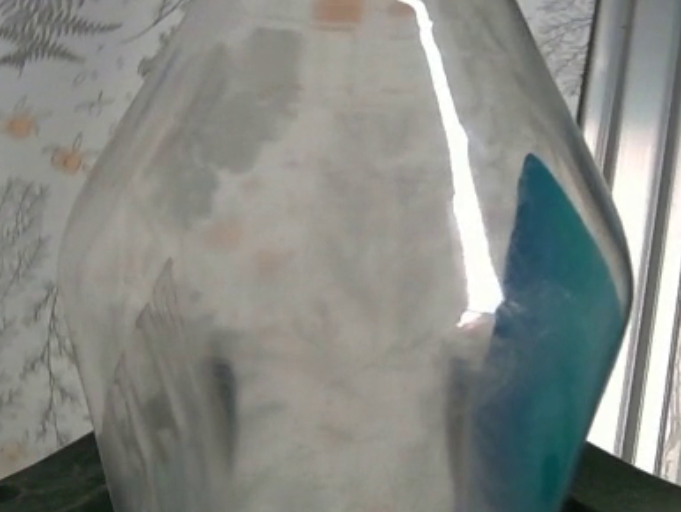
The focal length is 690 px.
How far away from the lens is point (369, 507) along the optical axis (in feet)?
0.18

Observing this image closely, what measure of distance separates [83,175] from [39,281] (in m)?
0.06

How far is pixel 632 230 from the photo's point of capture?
0.35m

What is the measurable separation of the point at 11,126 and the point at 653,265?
1.129 ft

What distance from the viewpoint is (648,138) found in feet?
1.18

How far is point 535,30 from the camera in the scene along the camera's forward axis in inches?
14.70

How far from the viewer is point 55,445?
336 millimetres

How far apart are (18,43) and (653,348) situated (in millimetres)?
373

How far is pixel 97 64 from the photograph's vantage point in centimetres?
38.0

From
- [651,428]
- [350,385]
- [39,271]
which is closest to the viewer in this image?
[350,385]

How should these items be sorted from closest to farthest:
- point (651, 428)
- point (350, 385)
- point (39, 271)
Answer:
point (350, 385) < point (651, 428) < point (39, 271)

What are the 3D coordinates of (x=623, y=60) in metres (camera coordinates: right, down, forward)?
(0.150, -0.103, 0.368)

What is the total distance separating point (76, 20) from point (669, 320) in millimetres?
352

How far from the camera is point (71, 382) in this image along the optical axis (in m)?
0.34

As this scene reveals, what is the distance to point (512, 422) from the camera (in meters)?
0.06

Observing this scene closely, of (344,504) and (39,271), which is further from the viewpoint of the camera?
(39,271)

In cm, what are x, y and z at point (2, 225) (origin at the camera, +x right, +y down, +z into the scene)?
(-17.8, -1.6, 36.2)

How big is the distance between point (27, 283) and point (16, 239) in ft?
0.08

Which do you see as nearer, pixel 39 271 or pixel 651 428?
pixel 651 428

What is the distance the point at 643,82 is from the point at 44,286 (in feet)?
1.08

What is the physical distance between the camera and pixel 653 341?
33.6 centimetres

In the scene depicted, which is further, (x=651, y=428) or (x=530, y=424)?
(x=651, y=428)

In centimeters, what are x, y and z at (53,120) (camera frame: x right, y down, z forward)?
(-15.5, -7.3, 37.3)
